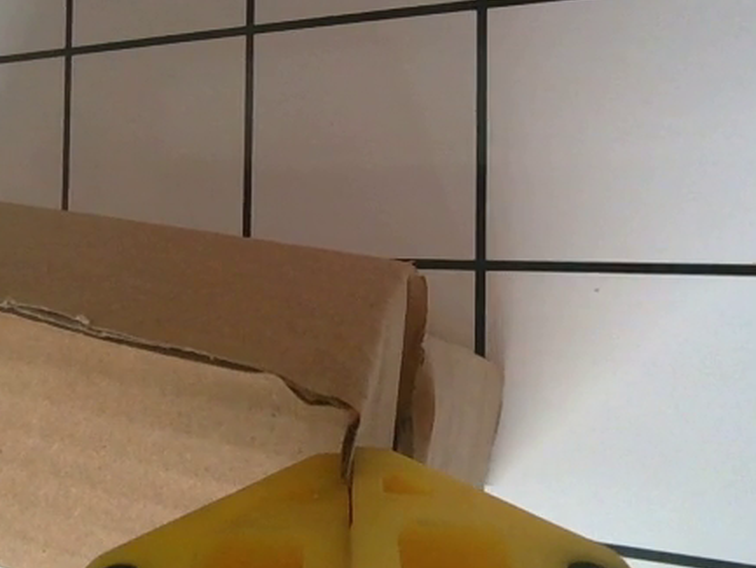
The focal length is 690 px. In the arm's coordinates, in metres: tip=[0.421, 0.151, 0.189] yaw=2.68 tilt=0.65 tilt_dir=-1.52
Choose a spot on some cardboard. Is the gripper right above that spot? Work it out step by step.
Cardboard: at (16, 387)
Going straight down, the gripper lands at: (511, 365)
Offset right in the picture ≈ -0.063 m
Offset up in the picture ≈ 0.011 m, after correcting for the viewing angle (in raw pixels, the point is below the landing spot)
Picture right, in the arm's axes = (cos(yaw), sin(yaw)) = (cos(2.68), sin(2.68)) = (-0.895, 0.445)
Picture up, in the arm's axes = (-sin(yaw), cos(yaw)) = (-0.445, -0.895)
Move = offset right × picture right + offset up × picture up = -0.063 × (-0.895, 0.445) + 0.011 × (-0.445, -0.895) = (0.051, -0.038) m
Goal = tip + move = (0.421, 0.151) + (0.051, -0.038) = (0.472, 0.113) m
Length of the move = √(0.051² + (-0.038)²) = 0.064 m
Lined up (within 0.02 m)? 0.064 ≥ 0.02, so no
